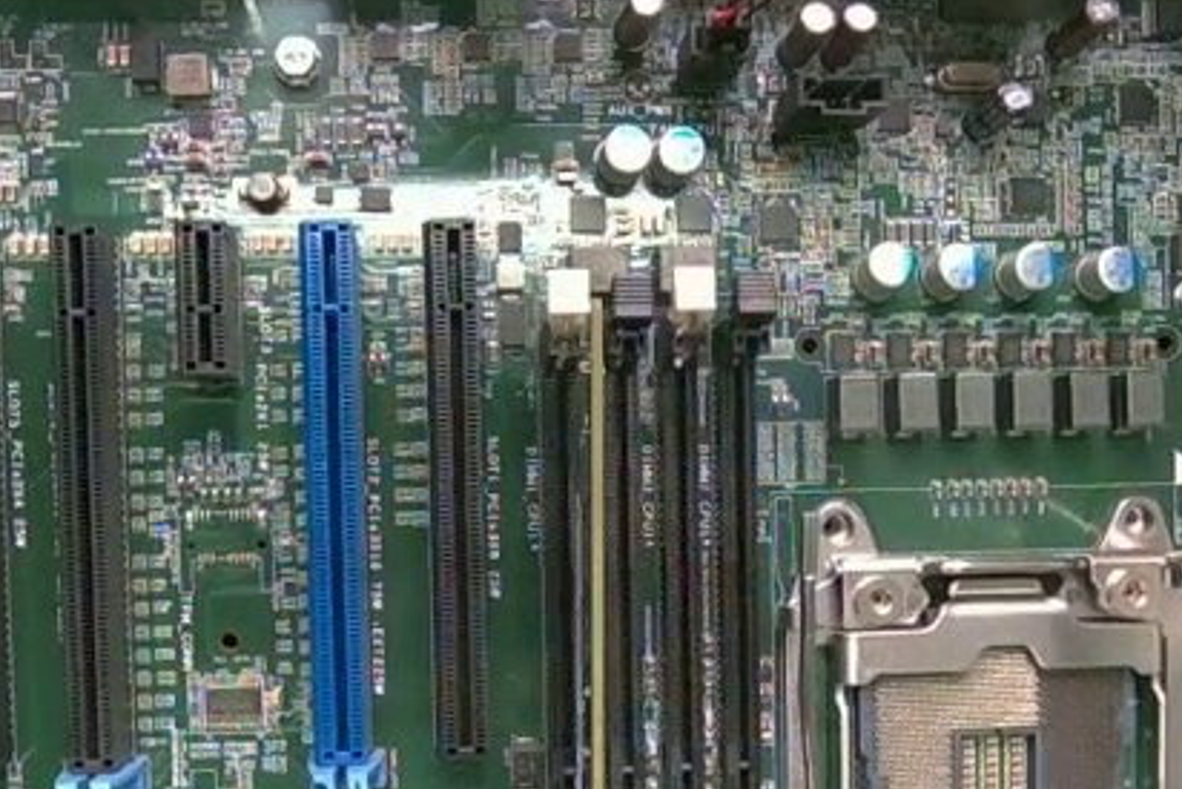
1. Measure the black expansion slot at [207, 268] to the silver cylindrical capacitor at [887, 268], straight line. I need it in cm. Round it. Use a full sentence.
The segment joining the black expansion slot at [207, 268] and the silver cylindrical capacitor at [887, 268] has a length of 11 cm.
